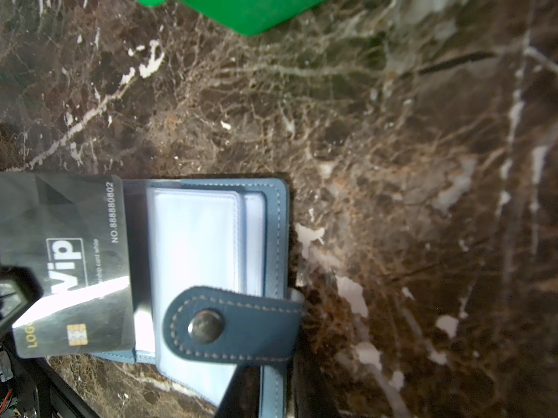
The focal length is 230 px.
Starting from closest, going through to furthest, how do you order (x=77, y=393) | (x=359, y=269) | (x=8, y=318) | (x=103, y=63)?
(x=359, y=269) < (x=8, y=318) < (x=103, y=63) < (x=77, y=393)

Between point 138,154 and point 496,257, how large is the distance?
0.163 metres

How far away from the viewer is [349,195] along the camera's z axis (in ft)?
0.267

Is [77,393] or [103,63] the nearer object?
[103,63]

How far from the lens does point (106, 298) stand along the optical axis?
0.113m

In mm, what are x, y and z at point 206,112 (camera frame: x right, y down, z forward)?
(-33, -41, 109)

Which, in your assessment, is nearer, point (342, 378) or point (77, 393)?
point (342, 378)

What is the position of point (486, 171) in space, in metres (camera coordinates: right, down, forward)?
(0.056, -0.009, 0.064)

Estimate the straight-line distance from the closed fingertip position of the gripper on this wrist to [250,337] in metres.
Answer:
0.030

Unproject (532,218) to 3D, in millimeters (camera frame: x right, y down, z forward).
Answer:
(64, 2, 60)

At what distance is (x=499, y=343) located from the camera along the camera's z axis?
0.065 m

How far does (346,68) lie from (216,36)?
0.061 metres

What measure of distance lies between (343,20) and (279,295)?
93mm

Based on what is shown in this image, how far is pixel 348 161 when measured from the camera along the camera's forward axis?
8.1 centimetres

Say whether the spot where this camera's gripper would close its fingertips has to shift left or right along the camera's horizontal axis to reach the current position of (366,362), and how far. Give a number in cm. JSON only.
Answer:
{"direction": "right", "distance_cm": 3.4}

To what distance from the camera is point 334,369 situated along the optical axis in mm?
88

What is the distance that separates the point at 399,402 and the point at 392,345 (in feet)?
0.061

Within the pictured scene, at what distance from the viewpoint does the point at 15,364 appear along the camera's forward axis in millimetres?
264

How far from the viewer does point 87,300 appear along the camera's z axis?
11.2 centimetres

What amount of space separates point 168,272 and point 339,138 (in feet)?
0.317

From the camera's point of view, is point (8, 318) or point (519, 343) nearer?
point (519, 343)

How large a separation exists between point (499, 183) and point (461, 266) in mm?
23

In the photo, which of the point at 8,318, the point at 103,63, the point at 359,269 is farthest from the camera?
the point at 103,63

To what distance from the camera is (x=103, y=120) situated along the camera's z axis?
15.0cm

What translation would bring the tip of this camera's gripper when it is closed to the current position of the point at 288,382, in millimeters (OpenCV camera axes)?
(6, 13, 1)

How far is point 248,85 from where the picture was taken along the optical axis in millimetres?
97

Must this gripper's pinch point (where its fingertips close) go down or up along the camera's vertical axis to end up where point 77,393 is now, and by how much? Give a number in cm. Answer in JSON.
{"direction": "down", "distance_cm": 10.8}
